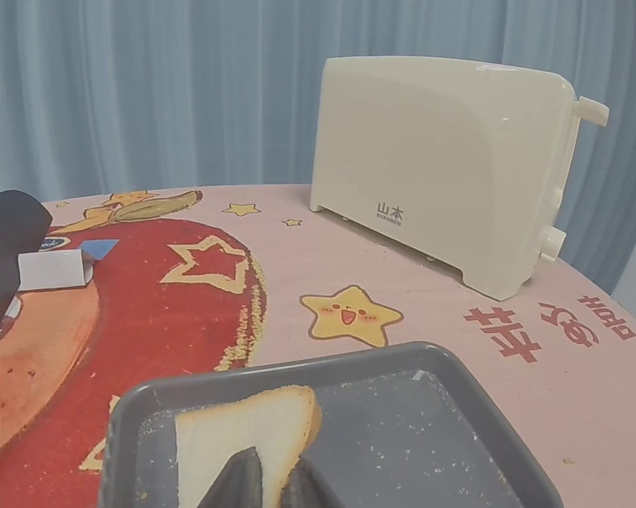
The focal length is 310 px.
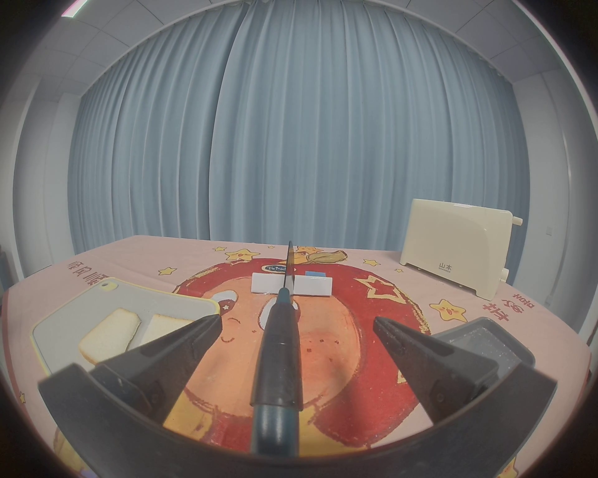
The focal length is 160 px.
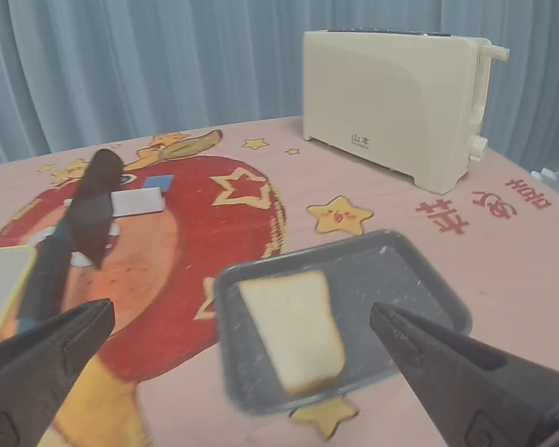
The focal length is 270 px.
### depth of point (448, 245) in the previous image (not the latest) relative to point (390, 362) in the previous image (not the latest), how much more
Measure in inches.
Close to 5.2 in.

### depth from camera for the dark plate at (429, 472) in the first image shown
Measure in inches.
Depth: 3.9 in.

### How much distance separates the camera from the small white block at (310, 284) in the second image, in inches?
The depth is 8.8 in.

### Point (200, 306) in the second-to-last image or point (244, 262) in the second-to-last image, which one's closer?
Point (200, 306) in the second-to-last image is closer.

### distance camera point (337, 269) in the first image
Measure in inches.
I'd say 9.4 in.

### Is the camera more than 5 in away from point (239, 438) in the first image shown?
No.

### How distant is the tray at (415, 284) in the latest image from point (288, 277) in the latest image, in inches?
approx 3.7 in

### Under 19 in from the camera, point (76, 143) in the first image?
No.

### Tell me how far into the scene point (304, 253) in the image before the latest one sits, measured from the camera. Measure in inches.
Its depth is about 15.8 in.

